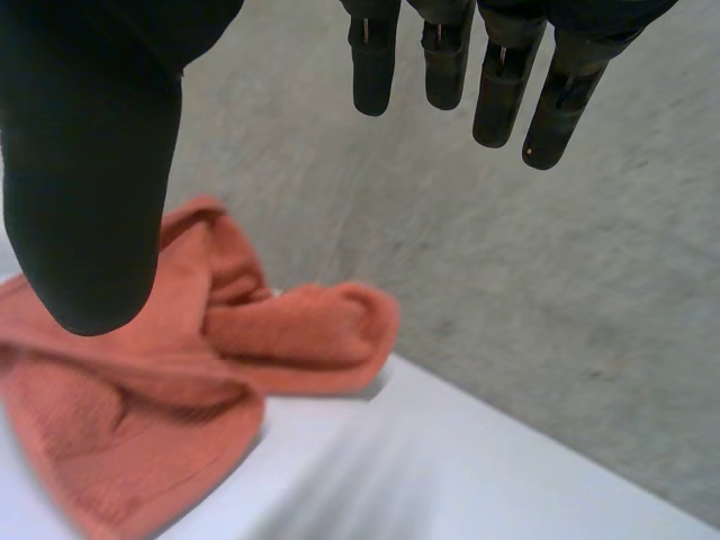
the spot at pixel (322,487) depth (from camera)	0.359 m.
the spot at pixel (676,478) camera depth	0.553 m.
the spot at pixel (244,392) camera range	0.372 m.
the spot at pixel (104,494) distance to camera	0.273 m.
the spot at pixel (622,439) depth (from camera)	0.571 m.
